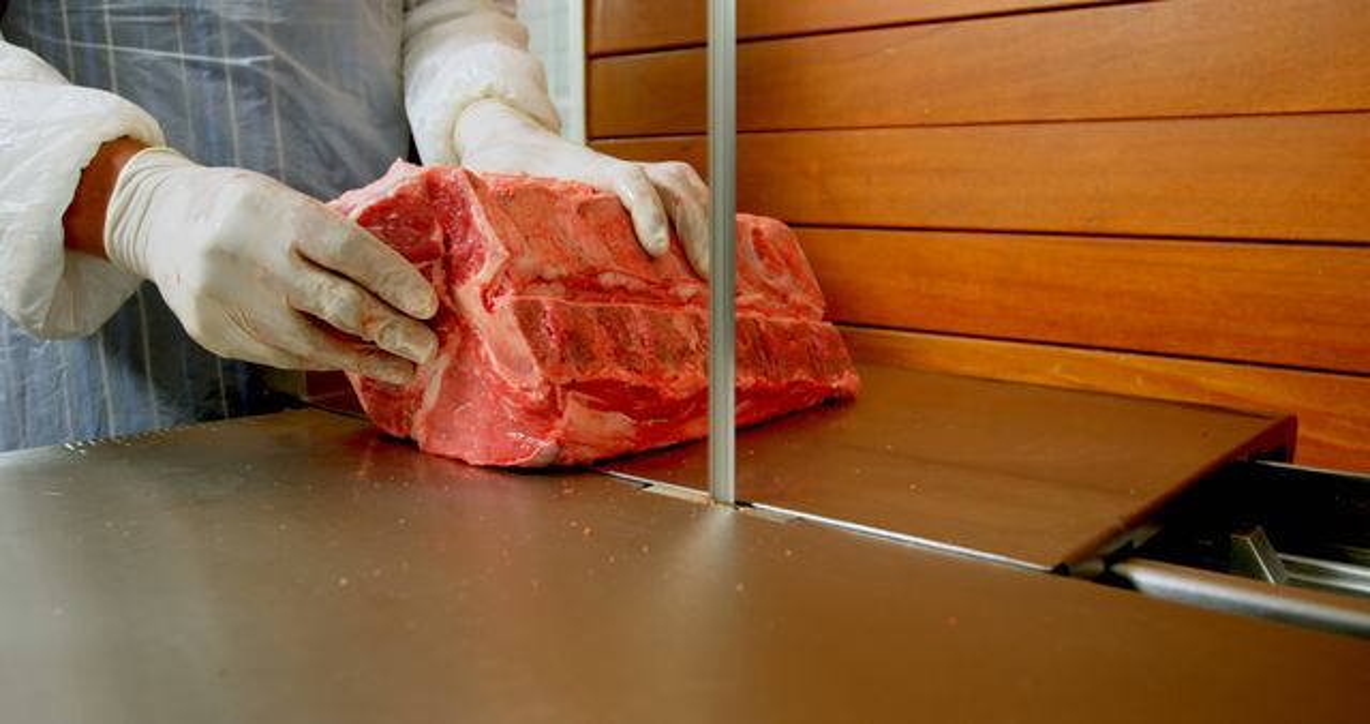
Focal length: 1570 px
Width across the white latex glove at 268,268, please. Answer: 9.2 centimetres
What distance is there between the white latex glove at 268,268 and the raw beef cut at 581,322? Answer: 16.6 centimetres
